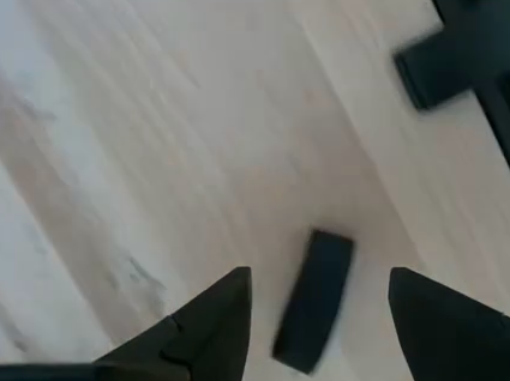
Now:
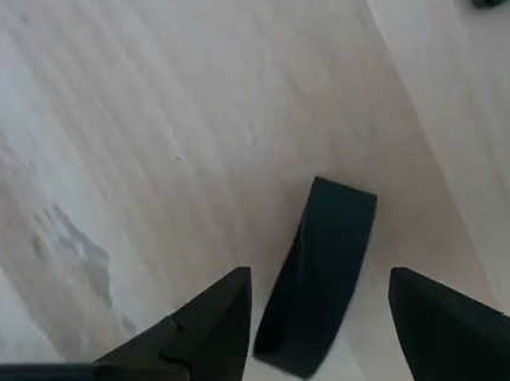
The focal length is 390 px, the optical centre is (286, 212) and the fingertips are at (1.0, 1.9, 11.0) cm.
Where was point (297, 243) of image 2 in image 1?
[300, 277]
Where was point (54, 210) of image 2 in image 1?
[126, 255]
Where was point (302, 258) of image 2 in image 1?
[303, 285]
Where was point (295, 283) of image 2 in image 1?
[299, 303]
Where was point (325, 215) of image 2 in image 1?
[319, 253]
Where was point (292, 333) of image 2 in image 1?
[295, 337]
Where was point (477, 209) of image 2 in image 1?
[429, 248]
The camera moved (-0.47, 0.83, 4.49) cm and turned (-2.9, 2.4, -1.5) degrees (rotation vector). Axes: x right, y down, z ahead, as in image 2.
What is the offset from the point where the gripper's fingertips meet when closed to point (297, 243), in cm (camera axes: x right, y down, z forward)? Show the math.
Same point in image 1: (300, 277)
Lens distortion: small, but the parallax is too slight for a reliable depth
Estimated depth ≈ 11.0 cm
Right of the camera = (x - centre x) · depth / focal length = (297 - 286) · 11.0 / 390 = 0.3 cm
Down from the camera = (y - centre y) · depth / focal length = (243 - 212) · 11.0 / 390 = 0.9 cm
From the fingertips = (right, down, depth) - fingertips = (0.3, 0.9, 11.0) - (1.0, 1.9, 11.0) = (-0.7, -1.0, 0.0) cm
Is that point where the fingertips would close? yes
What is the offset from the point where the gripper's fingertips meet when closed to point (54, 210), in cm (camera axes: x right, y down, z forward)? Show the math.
Same point in image 1: (126, 255)
Lens distortion: small
Corrected for the turn = (126, 255) rotated by (2.9, -2.4, 1.5) degrees = (106, 231)
Parallax in x = 106 - 54 = 52 px
Pixels from centre = 106 - 286 = -180 px
Depth = (focal length · move right - pixels from centre · move ahead) / parallax = (390 · (-0.47) - (-180) · 4.49) / 52 = (-183.3 - (-808.2)) / 52 = 624.9 / 52 = 12.0 cm
Right of the camera = (x - centre x) · depth / focal length = (54 - 286) · 12.0 / 390 = -7.1 cm
Down from the camera = (y - centre y) · depth / focal length = (210 - 212) · 12.0 / 390 = -0.1 cm
From the fingertips = (right, down, depth) - fingertips = (-7.1, -0.1, 12.0) - (1.0, 1.9, 11.0) = (-8.1, -2.0, 1.0) cm
Is that point where the fingertips would close? no
